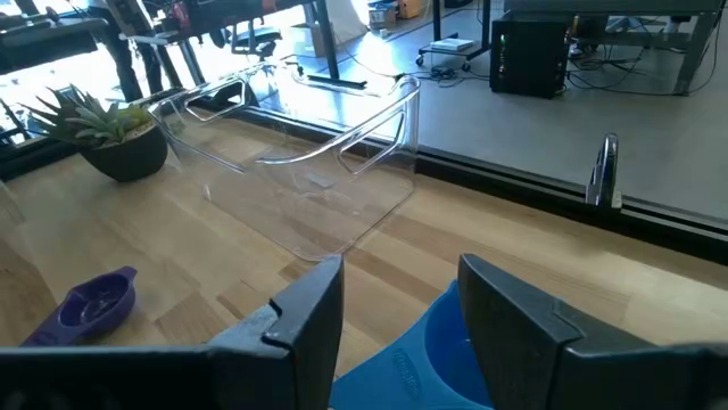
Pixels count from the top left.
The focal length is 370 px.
The side-to-side move that centers the gripper on the purple cup is 238 mm to the left.
The purple cup appears at a camera distance of 297 mm.
